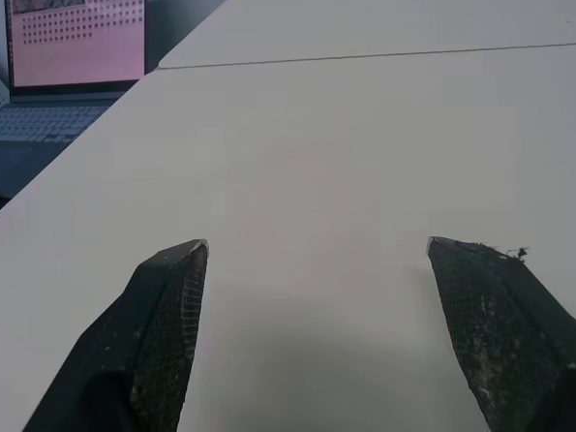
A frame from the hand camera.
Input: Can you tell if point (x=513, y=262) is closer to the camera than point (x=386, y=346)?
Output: Yep
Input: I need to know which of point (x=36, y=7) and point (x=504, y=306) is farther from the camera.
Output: It's point (x=36, y=7).
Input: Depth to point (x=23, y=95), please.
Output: Somewhere near 30.8 inches.
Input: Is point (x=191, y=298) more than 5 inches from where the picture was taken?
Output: Nope
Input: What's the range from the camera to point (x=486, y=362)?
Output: 2.9 inches or so.
